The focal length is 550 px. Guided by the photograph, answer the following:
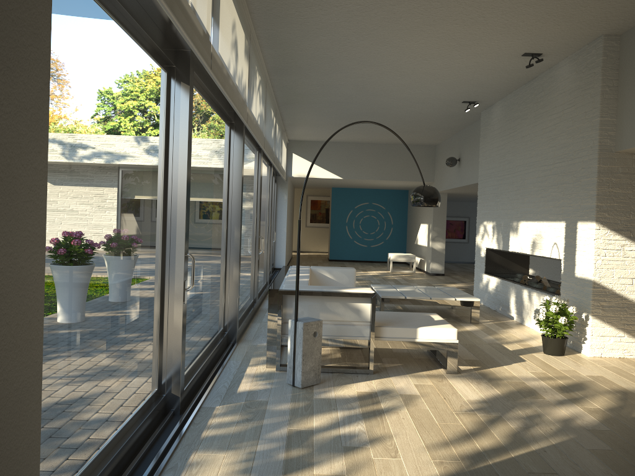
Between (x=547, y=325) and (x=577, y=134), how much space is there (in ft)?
6.45

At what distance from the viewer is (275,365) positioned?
14.5ft

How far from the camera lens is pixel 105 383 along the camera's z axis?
2468mm

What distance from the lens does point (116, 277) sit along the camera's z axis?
2.55 metres

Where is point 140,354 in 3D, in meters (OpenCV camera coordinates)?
(-0.96, 0.67, 2.97)

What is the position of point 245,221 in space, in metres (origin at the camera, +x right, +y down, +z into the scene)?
(-0.78, -0.10, 5.98)

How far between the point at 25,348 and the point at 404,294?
6.00 m

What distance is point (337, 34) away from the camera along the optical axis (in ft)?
17.8

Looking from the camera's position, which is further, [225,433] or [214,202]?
[214,202]

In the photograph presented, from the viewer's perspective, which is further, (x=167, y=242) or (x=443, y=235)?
(x=443, y=235)

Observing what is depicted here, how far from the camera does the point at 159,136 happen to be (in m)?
3.19

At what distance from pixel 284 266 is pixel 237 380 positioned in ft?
8.33

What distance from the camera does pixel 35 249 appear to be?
1.35m

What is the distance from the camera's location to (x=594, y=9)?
4596 mm

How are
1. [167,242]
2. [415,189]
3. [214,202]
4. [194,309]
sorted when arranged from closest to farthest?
1. [167,242]
2. [194,309]
3. [214,202]
4. [415,189]

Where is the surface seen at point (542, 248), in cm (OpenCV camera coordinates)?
(260, 21, 634)

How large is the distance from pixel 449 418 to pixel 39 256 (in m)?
2.78

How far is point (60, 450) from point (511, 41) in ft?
17.1

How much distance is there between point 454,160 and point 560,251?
198 inches

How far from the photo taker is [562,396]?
395cm

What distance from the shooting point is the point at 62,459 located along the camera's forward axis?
6.73ft

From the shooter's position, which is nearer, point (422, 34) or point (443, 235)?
point (422, 34)

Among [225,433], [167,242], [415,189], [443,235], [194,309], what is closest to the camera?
[225,433]
